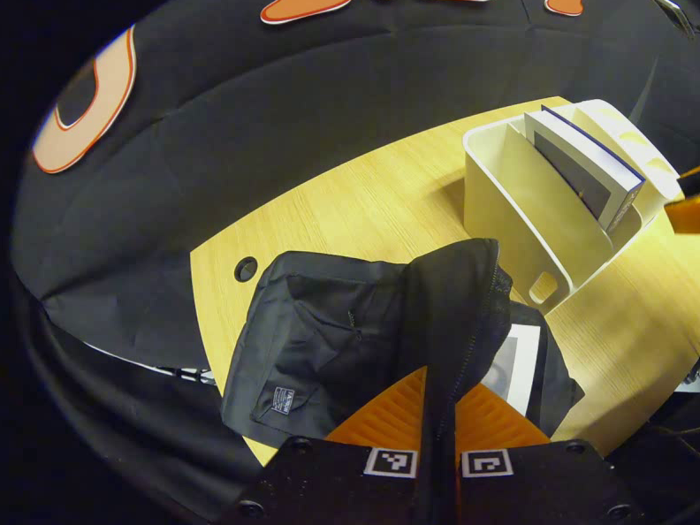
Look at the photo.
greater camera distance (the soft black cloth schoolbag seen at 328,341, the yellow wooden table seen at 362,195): the yellow wooden table
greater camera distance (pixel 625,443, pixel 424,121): pixel 424,121
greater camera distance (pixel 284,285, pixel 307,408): pixel 284,285
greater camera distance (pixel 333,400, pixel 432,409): pixel 333,400
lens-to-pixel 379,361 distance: 32.3 centimetres
